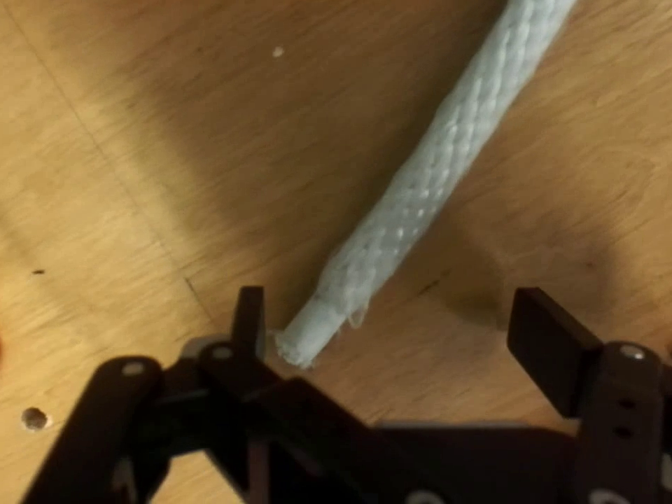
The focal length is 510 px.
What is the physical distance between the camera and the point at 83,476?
78mm

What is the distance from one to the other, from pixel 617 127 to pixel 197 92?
12.9 centimetres

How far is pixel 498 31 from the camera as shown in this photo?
14.9 cm

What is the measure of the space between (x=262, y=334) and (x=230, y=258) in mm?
40

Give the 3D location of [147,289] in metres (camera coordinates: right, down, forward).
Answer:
(-0.065, 0.013, 0.173)

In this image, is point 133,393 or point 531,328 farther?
point 531,328

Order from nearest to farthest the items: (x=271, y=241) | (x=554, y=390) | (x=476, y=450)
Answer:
(x=476, y=450) → (x=554, y=390) → (x=271, y=241)

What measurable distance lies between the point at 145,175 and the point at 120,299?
4.5 cm

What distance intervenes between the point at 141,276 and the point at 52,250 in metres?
0.03

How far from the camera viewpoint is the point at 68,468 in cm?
7.9

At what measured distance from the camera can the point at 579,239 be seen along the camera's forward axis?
0.559ft

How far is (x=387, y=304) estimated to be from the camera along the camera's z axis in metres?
0.17

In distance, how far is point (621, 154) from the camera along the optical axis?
0.540ft

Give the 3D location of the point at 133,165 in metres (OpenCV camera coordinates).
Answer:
(-0.066, -0.028, 0.163)

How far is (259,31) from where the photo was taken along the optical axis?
0.507 feet

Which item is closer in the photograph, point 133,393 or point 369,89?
point 133,393

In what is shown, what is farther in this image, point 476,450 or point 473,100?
point 473,100

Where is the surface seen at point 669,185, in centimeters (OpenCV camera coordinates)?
(10.2, -2.0, 16.7)

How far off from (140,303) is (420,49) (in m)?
0.12

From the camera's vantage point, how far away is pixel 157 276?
172 millimetres

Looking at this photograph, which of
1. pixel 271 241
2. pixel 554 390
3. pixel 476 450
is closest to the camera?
pixel 476 450

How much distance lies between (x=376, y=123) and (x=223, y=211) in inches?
2.23

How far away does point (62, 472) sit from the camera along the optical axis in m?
0.08
